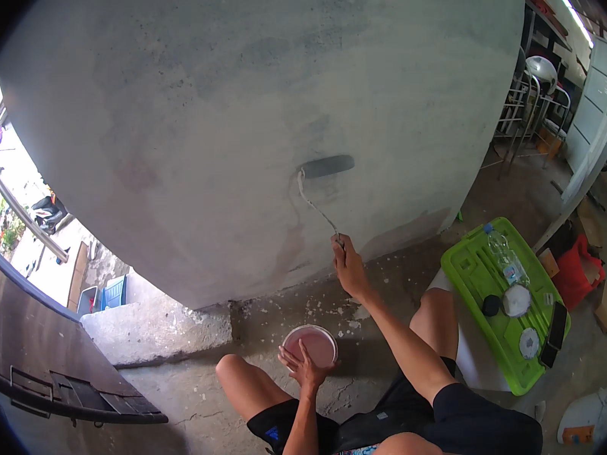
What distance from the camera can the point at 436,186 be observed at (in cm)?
69.5

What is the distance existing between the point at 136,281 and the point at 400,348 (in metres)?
1.48

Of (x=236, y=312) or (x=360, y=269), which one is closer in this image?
(x=360, y=269)

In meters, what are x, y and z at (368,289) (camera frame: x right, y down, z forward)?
(0.142, 0.135, 0.486)

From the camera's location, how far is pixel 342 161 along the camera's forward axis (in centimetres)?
48.0

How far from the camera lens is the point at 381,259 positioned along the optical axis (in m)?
0.96

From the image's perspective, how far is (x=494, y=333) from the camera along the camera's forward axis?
16.12 inches

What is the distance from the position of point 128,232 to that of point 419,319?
773 millimetres

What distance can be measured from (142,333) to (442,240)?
147.4 cm

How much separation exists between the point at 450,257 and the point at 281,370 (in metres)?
0.69

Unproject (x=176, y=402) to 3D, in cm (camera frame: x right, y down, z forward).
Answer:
(-53.4, 71.5, 65.6)

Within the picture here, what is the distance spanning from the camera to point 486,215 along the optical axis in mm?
1056

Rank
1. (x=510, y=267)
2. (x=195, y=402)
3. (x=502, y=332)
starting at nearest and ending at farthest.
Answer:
(x=502, y=332), (x=510, y=267), (x=195, y=402)

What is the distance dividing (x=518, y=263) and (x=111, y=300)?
212.0 centimetres

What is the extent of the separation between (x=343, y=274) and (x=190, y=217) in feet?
1.21

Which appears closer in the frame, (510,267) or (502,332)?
(502,332)

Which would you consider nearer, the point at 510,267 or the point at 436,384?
the point at 436,384

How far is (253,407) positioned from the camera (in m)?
0.44

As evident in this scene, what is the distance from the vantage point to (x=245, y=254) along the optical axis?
661 millimetres

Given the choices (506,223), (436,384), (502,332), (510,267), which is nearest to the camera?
(436,384)

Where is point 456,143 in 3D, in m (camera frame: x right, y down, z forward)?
(0.450, -0.254, 0.554)

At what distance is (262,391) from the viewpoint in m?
0.47

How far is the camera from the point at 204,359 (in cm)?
77.7
